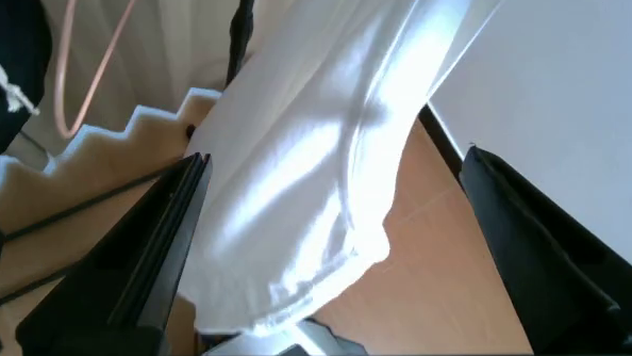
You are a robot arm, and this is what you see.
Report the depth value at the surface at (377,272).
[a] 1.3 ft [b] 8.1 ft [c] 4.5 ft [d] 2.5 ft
c
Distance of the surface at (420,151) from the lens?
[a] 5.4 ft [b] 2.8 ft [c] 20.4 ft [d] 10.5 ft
a
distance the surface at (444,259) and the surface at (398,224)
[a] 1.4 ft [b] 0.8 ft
b
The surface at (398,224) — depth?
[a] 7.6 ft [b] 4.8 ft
b
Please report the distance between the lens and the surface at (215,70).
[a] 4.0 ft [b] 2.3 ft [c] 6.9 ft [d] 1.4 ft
a
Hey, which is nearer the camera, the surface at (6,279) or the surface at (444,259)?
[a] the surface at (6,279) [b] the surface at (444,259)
a
